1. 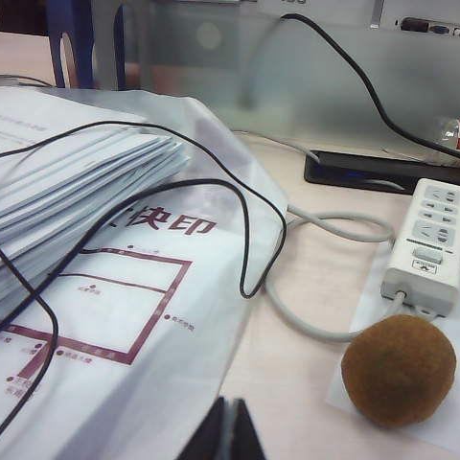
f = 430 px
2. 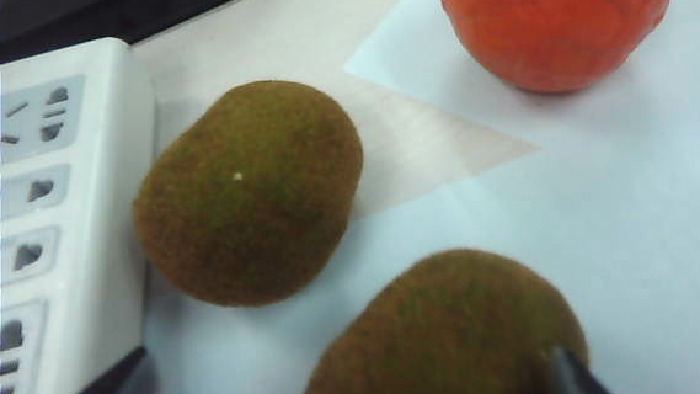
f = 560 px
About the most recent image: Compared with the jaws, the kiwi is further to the left in the image.
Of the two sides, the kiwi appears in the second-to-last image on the right.
